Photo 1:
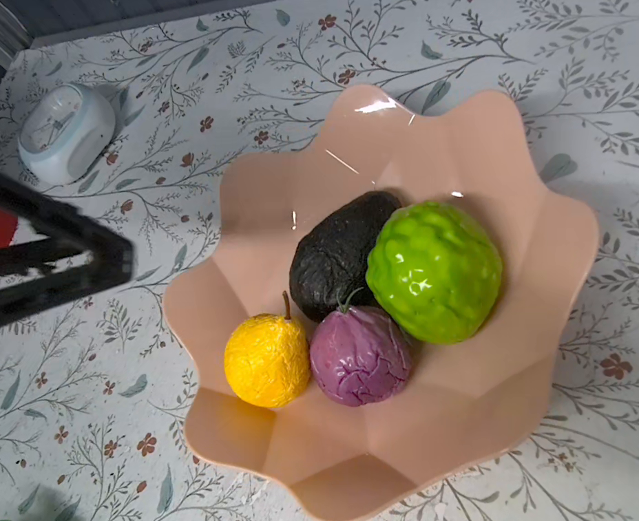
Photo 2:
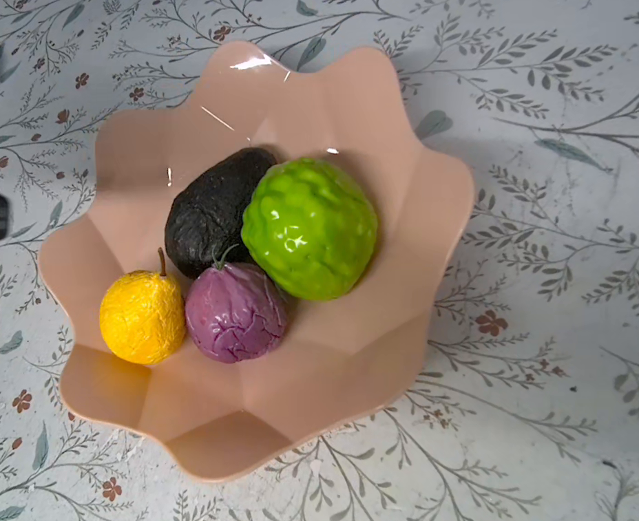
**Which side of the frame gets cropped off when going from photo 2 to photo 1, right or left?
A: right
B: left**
A

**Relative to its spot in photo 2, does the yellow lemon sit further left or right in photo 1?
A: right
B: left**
A

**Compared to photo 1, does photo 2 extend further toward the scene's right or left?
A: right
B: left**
A

